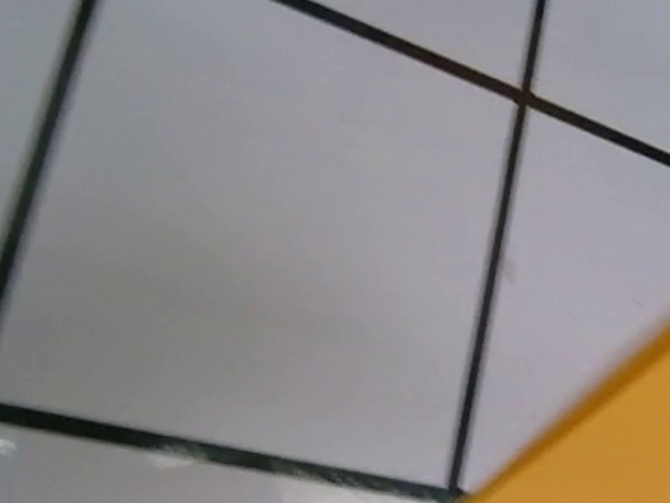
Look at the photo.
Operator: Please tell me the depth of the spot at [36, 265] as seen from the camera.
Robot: Its depth is about 5.8 inches.
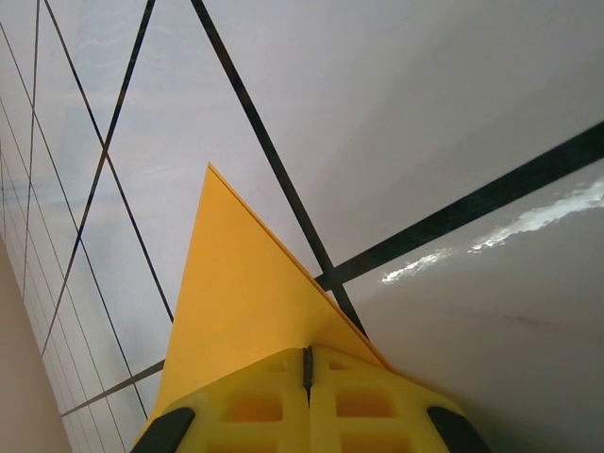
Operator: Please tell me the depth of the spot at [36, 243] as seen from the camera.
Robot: Its depth is about 15.4 inches.
